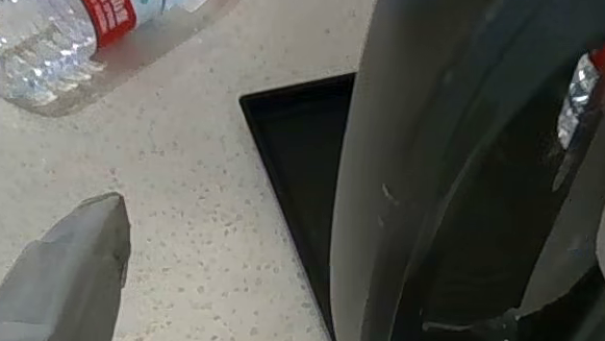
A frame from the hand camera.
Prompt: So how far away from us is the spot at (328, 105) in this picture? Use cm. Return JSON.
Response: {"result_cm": 44.8}

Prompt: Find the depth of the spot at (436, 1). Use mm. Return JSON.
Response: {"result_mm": 112}

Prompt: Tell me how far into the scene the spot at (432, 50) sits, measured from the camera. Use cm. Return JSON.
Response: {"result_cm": 11.2}

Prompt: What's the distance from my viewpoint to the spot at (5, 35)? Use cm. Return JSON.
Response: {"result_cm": 45.0}

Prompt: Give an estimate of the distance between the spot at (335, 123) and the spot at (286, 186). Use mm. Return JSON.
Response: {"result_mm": 60}

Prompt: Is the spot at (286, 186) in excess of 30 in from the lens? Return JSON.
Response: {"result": false}

